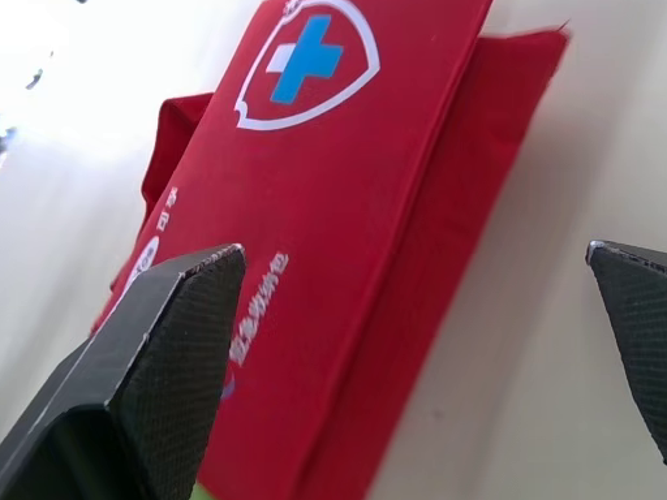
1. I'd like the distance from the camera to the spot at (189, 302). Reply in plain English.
Looking through the camera, the spot at (189, 302) is about 7.4cm away.
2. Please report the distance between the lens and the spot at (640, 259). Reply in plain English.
The spot at (640, 259) sits 8.2cm from the camera.
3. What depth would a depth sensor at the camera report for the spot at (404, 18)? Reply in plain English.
In camera coordinates, the spot at (404, 18) has a depth of 14.8cm.
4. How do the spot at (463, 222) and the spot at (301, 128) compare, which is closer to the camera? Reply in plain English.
Of the two, the spot at (463, 222) and the spot at (301, 128), the one nearest the camera is the spot at (463, 222).
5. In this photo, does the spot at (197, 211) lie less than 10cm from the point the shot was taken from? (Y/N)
N
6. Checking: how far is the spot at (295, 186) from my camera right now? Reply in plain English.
From where the picture was taken, the spot at (295, 186) is about 15.4cm away.
